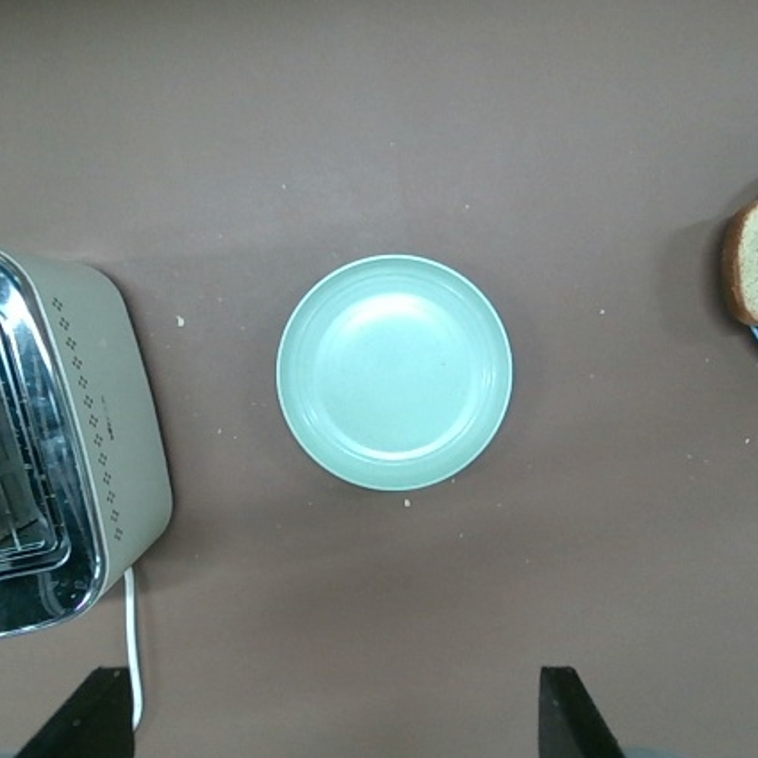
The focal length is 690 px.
Give the up/down error between the gripper's forward axis and the pale green plate at 395,370, measured in the wrist camera view. (Unit: inches)

3 up

Tell me the along-axis distance from the gripper's tips to the pale green plate at 395,370. (Unit: inches) Number only.

17

How far ahead of your fingertips is the toaster at 98,412, counting only the way the gripper faces? (Unit: inches) Number only.

12

The gripper should point straight at the toaster at 98,412. How far must it move in each in-plane direction? (Unit: inches)

7 left / 2 up

What direction, left or right, puts the gripper in line with the pale green plate at 395,370?

right

